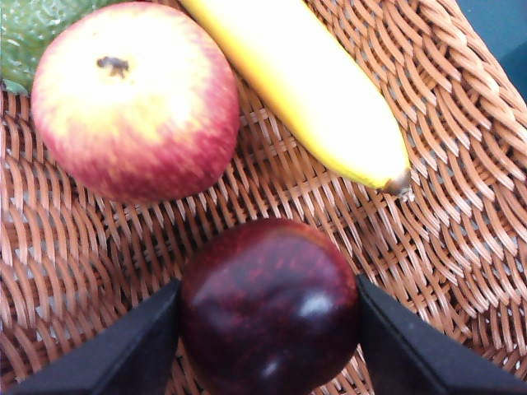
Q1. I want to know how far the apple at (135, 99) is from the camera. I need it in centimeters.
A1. roughly 11.4 cm

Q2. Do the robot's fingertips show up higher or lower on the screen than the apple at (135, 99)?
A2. lower

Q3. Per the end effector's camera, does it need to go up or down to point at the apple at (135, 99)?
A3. up

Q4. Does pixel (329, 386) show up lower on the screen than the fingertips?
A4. yes

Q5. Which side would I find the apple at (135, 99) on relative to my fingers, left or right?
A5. left

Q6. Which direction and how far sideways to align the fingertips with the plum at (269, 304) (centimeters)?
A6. left by 0.1 cm

